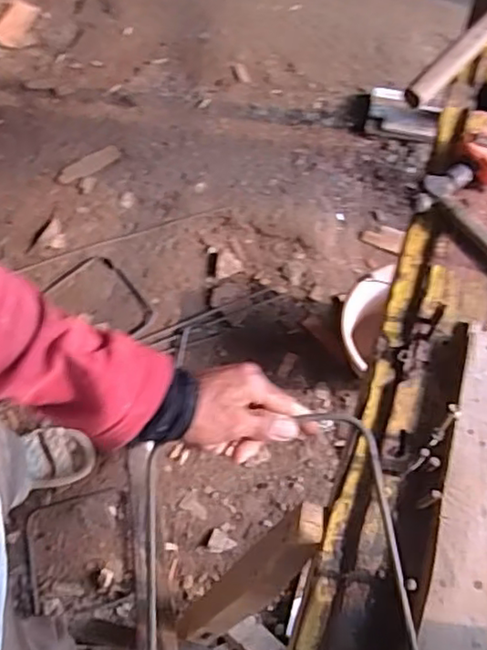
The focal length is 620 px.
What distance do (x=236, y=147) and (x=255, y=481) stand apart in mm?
945

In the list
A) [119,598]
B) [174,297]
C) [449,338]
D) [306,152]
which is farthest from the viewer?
[306,152]

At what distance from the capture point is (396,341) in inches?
24.45

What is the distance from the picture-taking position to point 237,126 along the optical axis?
186.5 centimetres

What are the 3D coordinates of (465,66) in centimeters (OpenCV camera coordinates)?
(28.5, -33.3, 78.6)

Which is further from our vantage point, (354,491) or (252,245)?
(252,245)

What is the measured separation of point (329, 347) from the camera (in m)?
1.54

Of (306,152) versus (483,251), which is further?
(306,152)

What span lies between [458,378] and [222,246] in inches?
44.57

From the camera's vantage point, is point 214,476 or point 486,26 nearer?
point 486,26

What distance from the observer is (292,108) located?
1.91 metres

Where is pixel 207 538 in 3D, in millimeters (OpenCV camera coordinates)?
(-76, 454, 1356)

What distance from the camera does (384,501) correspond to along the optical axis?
54.2cm

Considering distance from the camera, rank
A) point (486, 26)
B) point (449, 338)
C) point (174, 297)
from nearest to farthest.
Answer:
point (449, 338) < point (486, 26) < point (174, 297)

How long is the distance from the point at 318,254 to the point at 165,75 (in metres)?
0.87

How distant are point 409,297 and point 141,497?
73.5 centimetres

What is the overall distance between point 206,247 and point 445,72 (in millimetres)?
962

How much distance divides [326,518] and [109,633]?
0.61 meters

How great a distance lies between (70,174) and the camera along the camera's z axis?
179.0 centimetres

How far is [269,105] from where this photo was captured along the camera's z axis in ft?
6.30

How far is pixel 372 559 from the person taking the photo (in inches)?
20.66

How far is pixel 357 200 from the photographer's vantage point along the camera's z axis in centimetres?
176.6

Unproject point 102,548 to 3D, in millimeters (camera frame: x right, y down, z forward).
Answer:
(-298, 471, 1344)
